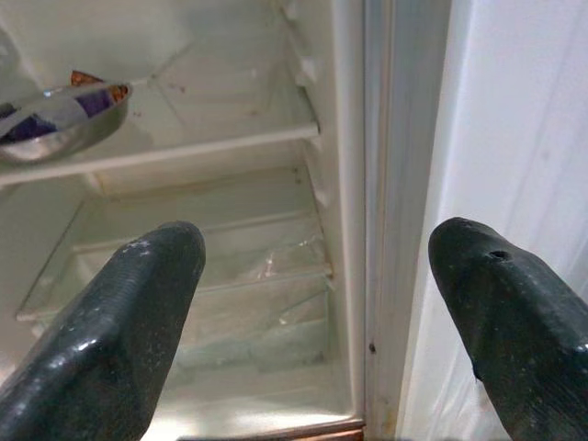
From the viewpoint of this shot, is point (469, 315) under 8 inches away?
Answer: Yes.
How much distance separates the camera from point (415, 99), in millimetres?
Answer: 173 millimetres.
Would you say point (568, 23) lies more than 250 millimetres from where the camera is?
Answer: No.
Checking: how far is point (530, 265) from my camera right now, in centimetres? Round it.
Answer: 7 centimetres.
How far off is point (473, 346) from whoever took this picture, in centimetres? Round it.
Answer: 8 centimetres.
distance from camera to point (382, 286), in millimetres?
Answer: 281 millimetres.
